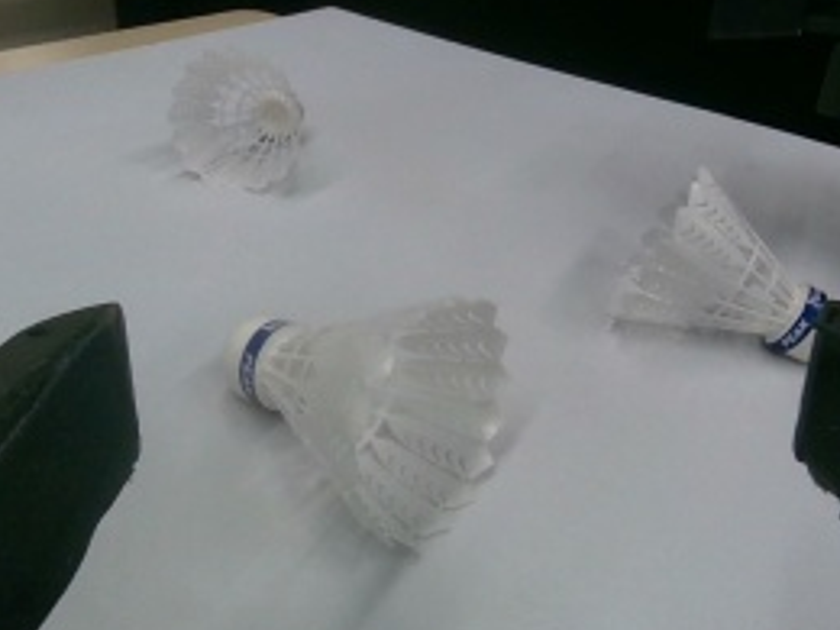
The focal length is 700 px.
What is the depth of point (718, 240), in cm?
23.9
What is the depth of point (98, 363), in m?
0.080
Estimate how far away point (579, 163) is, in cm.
39.5
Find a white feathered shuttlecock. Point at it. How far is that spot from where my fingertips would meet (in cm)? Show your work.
Where the fingertips would meet: at (451, 330), depth ~ 11.4 cm
White feathered shuttlecock: at (237, 114), depth ~ 35.2 cm
Forward = object depth - fingertip depth = 35.2 - 11.4 = 23.8 cm
Right of the fingertips ~ -8.7 cm
Down from the fingertips ~ -9.3 cm
Distance = sqrt(forward**2 + right**2 + down**2) = sqrt(23.8**2 + (-8.7)**2 + (-9.3)**2) = 27.0 cm
